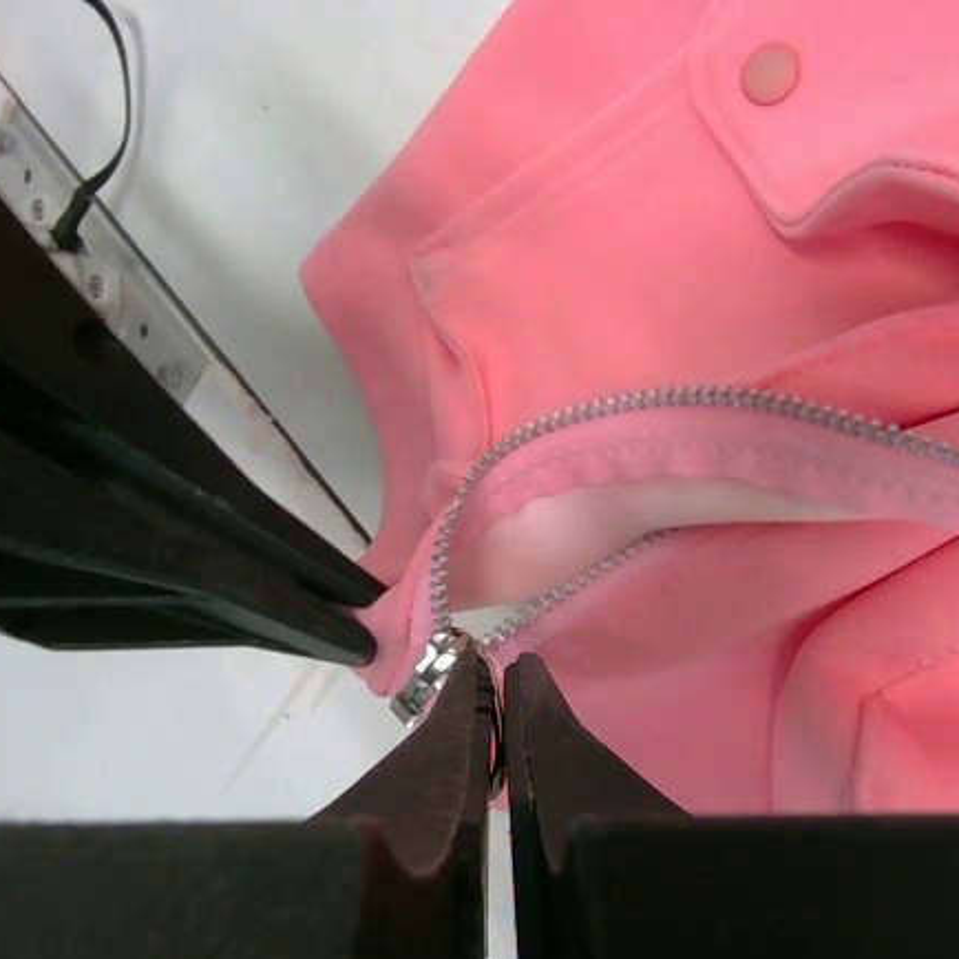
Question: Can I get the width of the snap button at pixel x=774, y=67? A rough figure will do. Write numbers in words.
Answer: fourteen millimetres

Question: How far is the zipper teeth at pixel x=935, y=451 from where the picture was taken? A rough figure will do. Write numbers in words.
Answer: one hundred seventy millimetres

